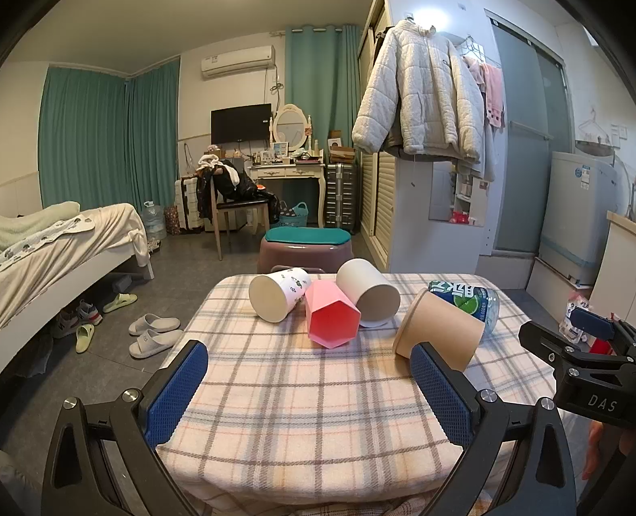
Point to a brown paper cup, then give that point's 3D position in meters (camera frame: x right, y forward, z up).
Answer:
(439, 323), at (0.127, 0.231, -0.067)

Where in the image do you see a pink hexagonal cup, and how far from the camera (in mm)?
[331, 315], 285 mm

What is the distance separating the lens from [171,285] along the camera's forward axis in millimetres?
1451

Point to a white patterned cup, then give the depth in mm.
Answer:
(277,292), 327 mm

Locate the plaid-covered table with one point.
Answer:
(302,419)

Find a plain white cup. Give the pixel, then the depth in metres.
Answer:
[368, 292], 0.316 metres

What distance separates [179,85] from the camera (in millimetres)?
2275

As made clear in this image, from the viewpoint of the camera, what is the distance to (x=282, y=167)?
226.1 centimetres

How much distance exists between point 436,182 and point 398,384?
3.963 feet

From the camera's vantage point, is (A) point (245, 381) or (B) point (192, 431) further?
(A) point (245, 381)

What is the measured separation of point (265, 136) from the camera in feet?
8.148

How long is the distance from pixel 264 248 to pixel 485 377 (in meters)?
0.749

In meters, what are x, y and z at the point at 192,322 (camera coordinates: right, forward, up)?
(-0.193, 0.336, -0.097)

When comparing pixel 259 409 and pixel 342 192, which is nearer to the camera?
pixel 259 409

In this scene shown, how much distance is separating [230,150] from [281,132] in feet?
2.115

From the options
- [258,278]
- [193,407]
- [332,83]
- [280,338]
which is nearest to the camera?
[193,407]

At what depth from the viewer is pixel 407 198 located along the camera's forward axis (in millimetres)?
1205

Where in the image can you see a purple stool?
(306, 246)

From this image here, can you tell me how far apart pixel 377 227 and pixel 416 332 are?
1.805 m

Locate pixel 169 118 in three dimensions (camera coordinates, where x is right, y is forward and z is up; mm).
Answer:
(-1911, 2456, 1888)

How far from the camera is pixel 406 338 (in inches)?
9.58

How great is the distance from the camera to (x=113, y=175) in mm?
2375

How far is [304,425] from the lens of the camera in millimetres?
194
